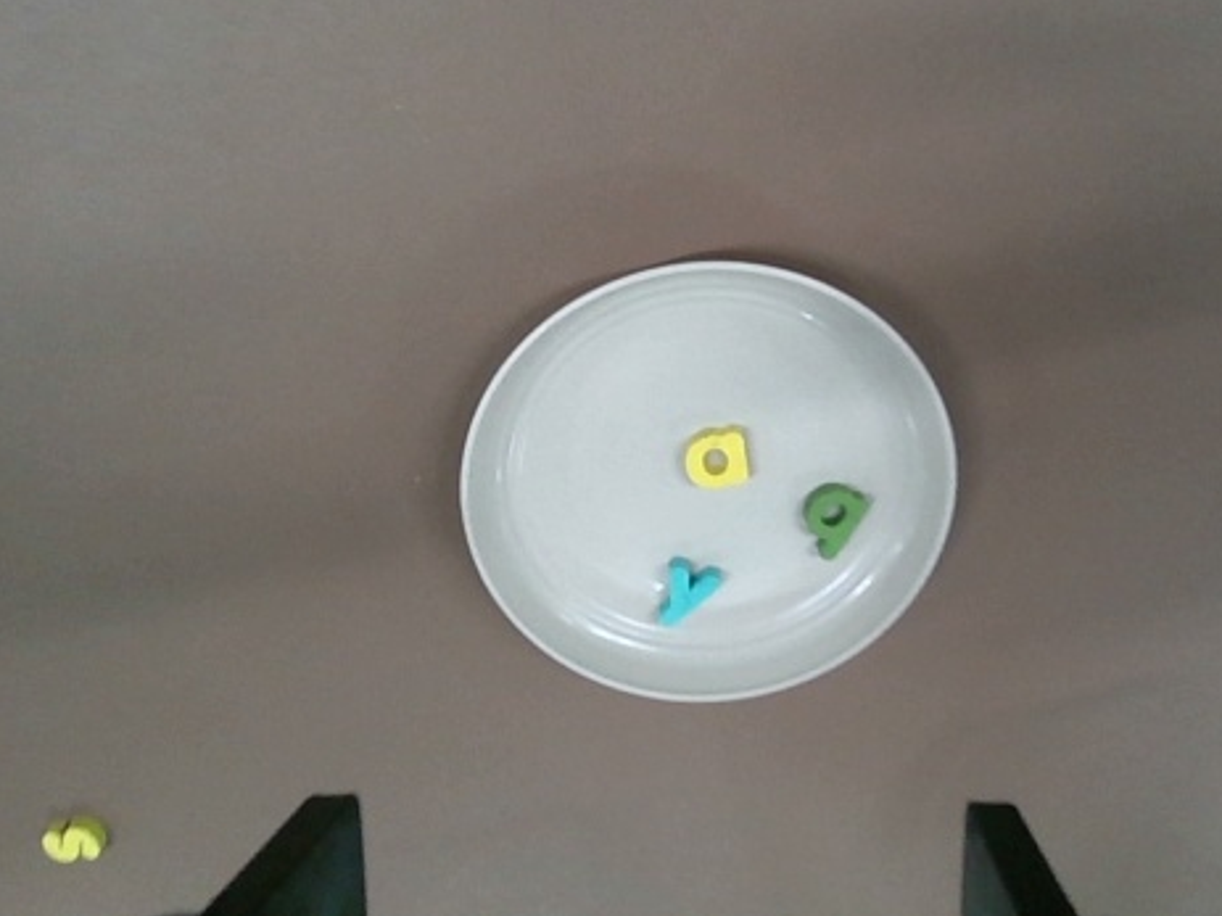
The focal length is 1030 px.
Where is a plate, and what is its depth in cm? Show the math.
Pixel: (671, 579)
Opposite edges: (463, 480), (954, 480)
Span in pixels = 954 − 463 = 491 px
True span ≈ 19.7 cm
Depth = focal length × true span ÷ span in pixels = 1030 × 19.7 ÷ 491 = 41.3 cm
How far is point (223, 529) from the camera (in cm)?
42.9
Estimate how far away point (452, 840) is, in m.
0.517
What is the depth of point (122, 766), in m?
0.480
